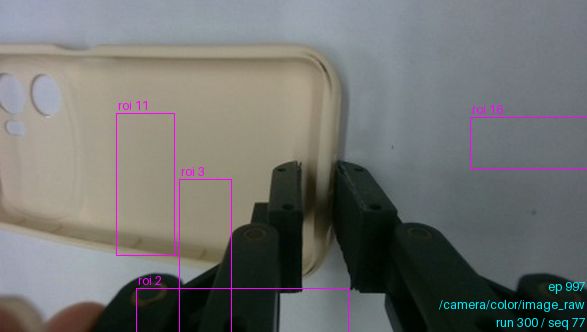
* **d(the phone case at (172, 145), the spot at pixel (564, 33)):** 13.5 centimetres
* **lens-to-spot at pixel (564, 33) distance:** 8.6 centimetres
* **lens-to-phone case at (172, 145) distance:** 12.2 centimetres
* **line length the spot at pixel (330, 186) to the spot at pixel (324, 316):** 6.1 centimetres
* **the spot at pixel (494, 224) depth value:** 10.0 centimetres
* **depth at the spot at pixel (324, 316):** 12.2 centimetres
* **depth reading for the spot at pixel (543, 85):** 9.0 centimetres
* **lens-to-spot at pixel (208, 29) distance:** 11.0 centimetres
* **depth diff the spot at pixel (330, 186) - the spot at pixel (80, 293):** -5.7 centimetres
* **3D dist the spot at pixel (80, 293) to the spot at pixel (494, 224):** 19.1 centimetres
